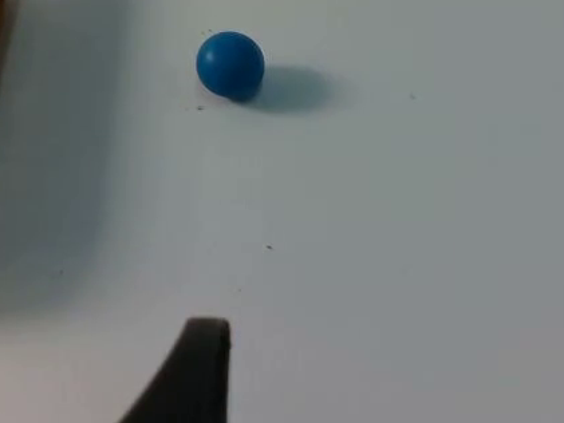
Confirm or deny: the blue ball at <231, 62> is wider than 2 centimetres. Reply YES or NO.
YES

